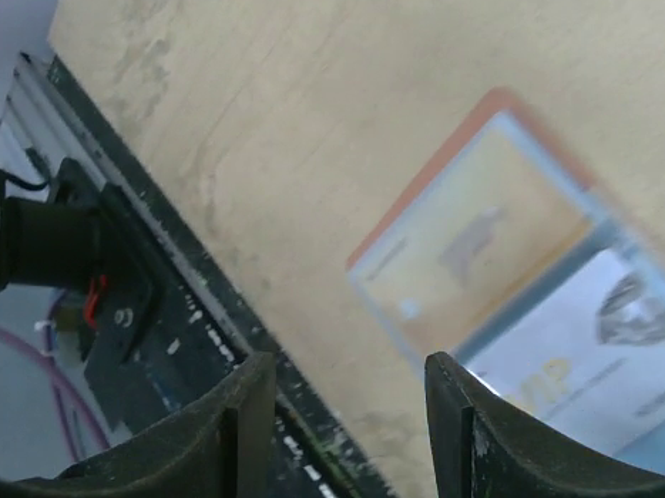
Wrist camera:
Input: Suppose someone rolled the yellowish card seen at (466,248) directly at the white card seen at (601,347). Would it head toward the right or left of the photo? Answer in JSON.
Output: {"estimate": "right"}
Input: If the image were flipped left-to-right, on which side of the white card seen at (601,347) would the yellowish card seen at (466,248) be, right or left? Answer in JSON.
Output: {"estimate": "right"}
